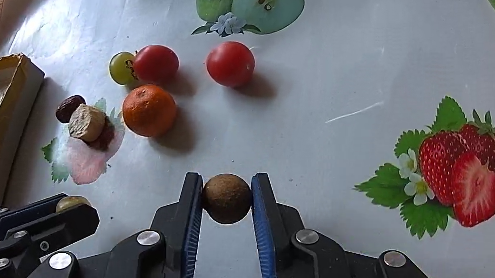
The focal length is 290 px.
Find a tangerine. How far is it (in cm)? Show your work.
Location: (149, 108)
Edge pixels: (124, 98), (173, 123)
Apparent size = √((173 − 124)² + (123 − 98)²) = 55 px
Physical size ≈ 3.6 cm
Depth = focal length × physical size ÷ apparent size = 290 × 3.6 ÷ 55 = 19.0 cm
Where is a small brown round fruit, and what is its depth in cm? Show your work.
Location: (226, 198)
Edge pixels: (208, 180), (244, 216)
Apparent size = √((244 − 208)² + (216 − 180)²) = 51 px
Physical size ≈ 2.1 cm
Depth = focal length × physical size ÷ apparent size = 290 × 2.1 ÷ 51 = 11.9 cm
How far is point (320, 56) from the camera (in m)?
0.185
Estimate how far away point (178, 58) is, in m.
0.226
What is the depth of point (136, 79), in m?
0.228
